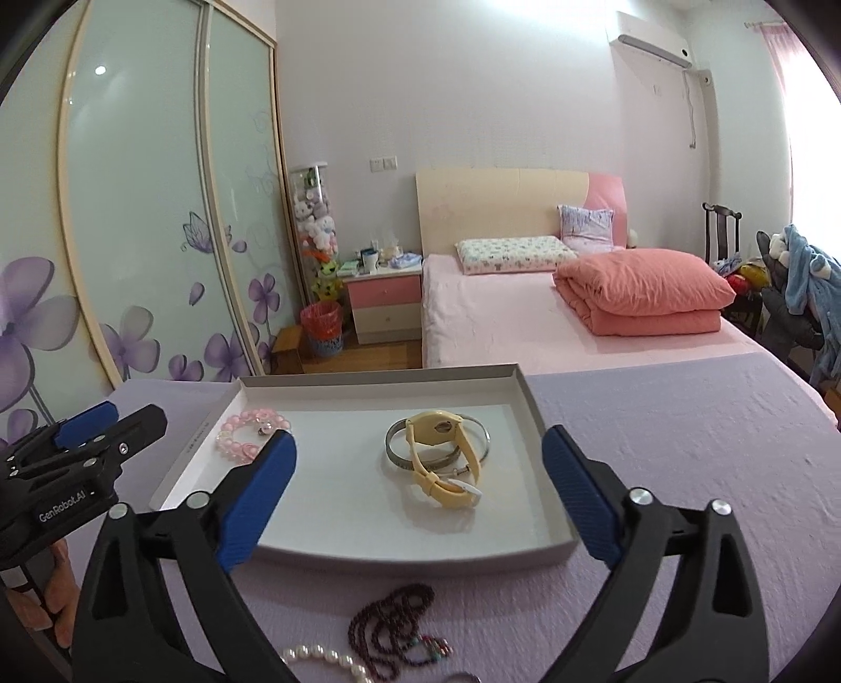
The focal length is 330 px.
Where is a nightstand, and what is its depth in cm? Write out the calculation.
Location: (383, 297)
Edge pixels: (381, 267), (389, 341)
Size in pixels = sqrt((389 - 381)^2 + (341 - 267)^2) = 74 px
Physical size ≈ 46.1 cm
Distance = focal length * physical size / size in pixels = 330 * 46.1 / 74 = 205.6 cm
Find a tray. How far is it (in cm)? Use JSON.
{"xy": [348, 508], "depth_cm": 22.4}
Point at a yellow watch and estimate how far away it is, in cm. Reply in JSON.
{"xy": [433, 427], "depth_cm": 25.9}
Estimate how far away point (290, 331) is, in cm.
181.5
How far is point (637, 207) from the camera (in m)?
1.907
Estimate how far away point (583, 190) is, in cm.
182.9
